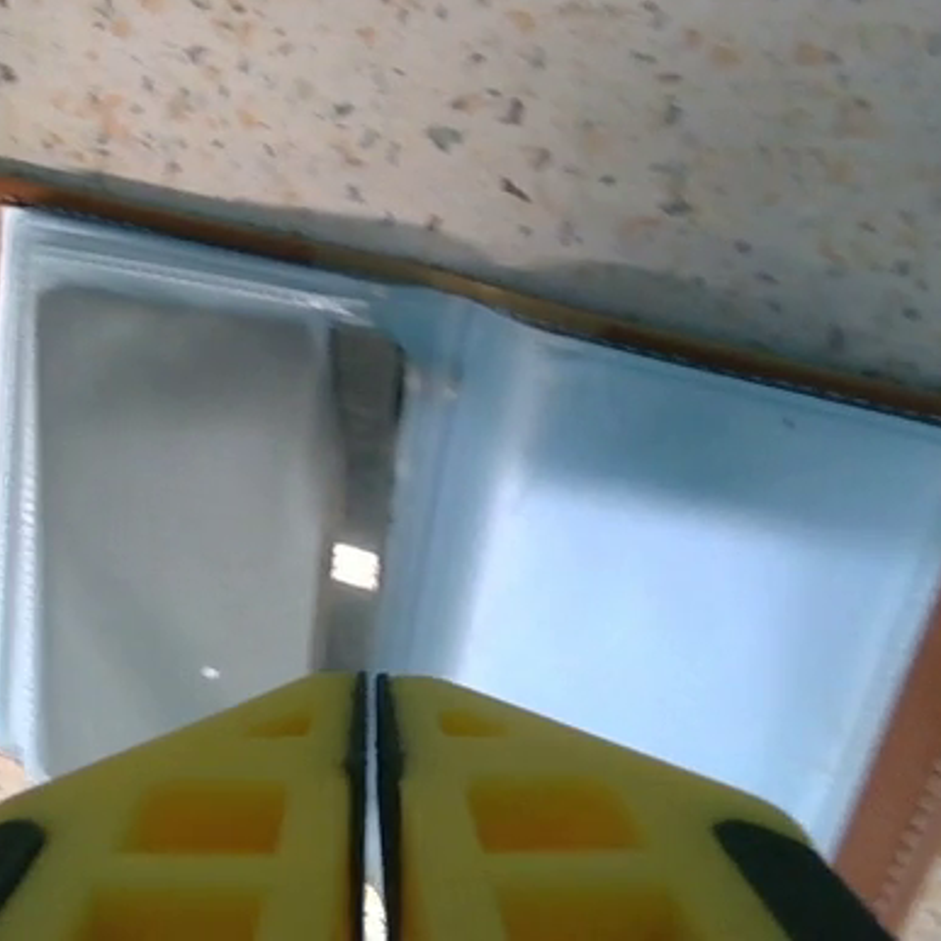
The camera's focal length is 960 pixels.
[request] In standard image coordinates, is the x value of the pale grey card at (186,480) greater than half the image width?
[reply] no
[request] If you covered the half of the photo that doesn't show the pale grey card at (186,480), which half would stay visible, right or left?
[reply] left
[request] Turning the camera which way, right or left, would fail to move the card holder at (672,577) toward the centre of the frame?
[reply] left
